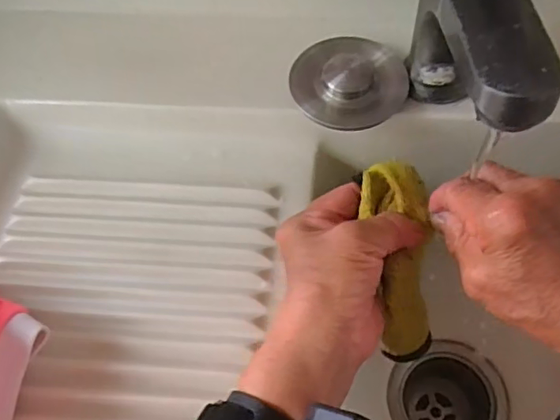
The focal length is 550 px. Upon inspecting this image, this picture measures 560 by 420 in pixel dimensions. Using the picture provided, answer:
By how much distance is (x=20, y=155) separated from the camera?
1.331 ft

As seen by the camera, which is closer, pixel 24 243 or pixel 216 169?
pixel 24 243

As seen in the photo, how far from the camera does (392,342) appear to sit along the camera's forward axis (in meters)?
0.332

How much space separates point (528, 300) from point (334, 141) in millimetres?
196

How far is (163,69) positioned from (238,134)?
0.112 metres

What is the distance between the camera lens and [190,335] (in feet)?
1.102

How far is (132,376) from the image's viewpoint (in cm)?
32.4

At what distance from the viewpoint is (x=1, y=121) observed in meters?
0.407

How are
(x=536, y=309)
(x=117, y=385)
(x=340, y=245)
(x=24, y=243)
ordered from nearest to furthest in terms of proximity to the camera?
(x=536, y=309), (x=340, y=245), (x=117, y=385), (x=24, y=243)

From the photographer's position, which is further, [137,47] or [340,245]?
[137,47]

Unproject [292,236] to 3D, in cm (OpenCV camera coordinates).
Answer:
(0.7, 1.5, 31.6)

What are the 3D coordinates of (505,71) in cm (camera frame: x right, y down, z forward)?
(9.0, -5.6, 21.9)

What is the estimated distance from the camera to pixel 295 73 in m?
0.392

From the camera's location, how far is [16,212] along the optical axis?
386 millimetres

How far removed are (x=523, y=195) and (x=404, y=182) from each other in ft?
0.294

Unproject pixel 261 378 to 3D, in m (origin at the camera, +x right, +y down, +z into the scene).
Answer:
(-0.009, 0.083, 0.272)

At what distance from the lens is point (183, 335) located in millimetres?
335

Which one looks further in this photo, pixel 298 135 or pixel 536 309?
pixel 298 135

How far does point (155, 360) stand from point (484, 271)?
0.632 ft

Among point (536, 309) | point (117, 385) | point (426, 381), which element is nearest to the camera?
point (536, 309)

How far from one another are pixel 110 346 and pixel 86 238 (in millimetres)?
85

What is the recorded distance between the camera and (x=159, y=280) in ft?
1.171

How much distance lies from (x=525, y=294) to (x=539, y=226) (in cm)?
3.4
